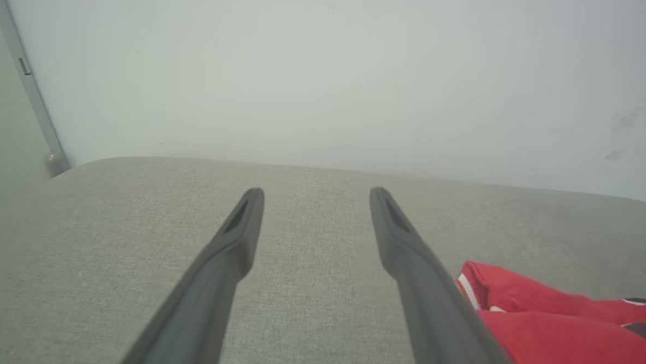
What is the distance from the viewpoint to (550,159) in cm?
64.5

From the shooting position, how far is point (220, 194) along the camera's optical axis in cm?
35.8

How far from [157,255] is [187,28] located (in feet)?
1.612

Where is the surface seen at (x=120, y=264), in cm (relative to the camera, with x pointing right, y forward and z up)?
(-18.7, 24.6, -7.7)

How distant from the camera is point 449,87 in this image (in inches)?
22.54

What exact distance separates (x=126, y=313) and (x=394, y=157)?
22.98 inches

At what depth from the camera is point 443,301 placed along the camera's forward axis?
0.062 meters

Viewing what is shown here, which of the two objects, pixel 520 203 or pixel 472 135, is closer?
pixel 520 203

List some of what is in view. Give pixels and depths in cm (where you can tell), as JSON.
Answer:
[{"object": "pale wall", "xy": [328, 70], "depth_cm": 56.8}, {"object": "garment", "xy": [569, 334]}]

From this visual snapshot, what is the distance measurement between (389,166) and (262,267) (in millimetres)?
486

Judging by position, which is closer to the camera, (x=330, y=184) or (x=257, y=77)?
(x=330, y=184)

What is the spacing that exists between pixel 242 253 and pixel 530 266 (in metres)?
0.327

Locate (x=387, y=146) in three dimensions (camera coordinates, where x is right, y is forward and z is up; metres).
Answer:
(0.156, 0.646, 0.087)

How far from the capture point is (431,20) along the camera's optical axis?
0.512 meters

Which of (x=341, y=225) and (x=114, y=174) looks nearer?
(x=341, y=225)

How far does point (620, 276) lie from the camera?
275mm

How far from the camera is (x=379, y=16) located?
513 mm

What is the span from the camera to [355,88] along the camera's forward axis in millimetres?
582
